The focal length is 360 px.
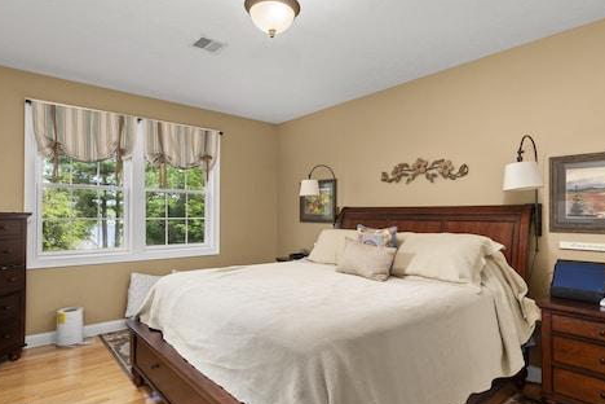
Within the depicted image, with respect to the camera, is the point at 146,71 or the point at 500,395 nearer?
the point at 500,395

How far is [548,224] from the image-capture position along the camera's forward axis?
267 centimetres

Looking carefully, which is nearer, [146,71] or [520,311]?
[520,311]

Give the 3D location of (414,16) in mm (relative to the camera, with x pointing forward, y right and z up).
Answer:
(2483, 770, 1269)

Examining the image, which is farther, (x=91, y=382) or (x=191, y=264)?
(x=191, y=264)

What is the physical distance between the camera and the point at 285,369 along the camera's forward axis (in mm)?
1432

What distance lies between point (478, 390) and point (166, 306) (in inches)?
78.0

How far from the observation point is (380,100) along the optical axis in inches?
156

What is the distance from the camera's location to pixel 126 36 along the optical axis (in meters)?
2.84

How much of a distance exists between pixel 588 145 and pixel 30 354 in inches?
192

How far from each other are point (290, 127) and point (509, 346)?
3.85 m

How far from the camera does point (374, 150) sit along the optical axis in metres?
4.02

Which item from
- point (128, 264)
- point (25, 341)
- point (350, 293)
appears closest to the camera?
point (350, 293)

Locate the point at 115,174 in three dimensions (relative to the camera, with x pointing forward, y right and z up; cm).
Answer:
(406, -205, 30)

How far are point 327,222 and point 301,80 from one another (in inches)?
67.9

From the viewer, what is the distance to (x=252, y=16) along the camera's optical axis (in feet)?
6.67

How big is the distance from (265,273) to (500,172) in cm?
209

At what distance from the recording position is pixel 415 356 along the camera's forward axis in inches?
64.3

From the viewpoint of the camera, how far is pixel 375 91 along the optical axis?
398 cm

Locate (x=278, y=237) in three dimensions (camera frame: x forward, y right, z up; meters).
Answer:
(5.35, -0.34, -0.53)

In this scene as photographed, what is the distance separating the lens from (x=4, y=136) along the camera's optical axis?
3428mm

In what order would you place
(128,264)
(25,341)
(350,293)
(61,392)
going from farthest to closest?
(128,264), (25,341), (61,392), (350,293)

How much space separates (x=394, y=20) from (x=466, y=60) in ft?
3.34
